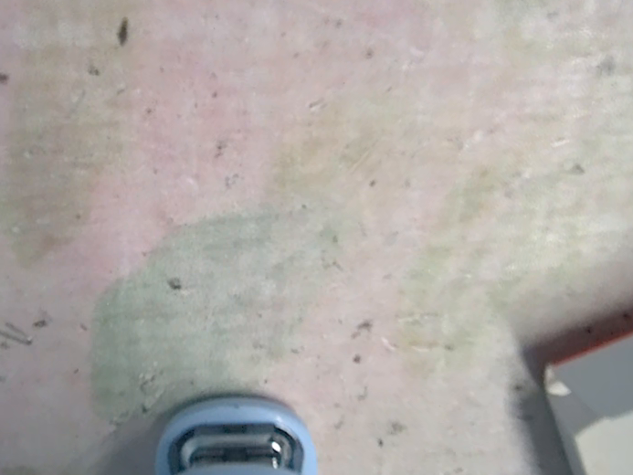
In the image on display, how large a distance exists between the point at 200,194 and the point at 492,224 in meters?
0.045

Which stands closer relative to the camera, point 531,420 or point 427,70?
point 427,70

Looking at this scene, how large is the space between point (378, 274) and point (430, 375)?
0.021 meters

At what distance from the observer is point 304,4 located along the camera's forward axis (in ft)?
0.272

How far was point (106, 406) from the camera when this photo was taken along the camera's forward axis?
10.2 centimetres

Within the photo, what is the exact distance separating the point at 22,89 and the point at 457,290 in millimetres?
72

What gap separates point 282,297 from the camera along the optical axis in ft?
0.325

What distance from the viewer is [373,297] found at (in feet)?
0.334

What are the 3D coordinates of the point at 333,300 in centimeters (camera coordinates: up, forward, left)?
(-1.0, 10.1, -0.2)

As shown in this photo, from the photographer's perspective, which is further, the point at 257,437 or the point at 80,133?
the point at 257,437

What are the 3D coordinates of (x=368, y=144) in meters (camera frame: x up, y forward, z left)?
(0.012, 0.092, -0.007)

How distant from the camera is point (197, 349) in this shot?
0.101m

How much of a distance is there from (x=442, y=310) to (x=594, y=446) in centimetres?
4.1

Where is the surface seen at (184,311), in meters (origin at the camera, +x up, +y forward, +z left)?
(-0.011, 0.098, 0.022)

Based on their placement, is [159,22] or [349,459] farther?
[349,459]

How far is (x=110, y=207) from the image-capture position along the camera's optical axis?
8.9cm

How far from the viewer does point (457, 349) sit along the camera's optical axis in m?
0.108

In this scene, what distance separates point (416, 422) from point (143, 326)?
50 mm

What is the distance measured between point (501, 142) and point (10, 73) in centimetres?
7.1

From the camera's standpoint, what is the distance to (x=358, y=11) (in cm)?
8.4

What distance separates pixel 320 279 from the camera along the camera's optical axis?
99mm
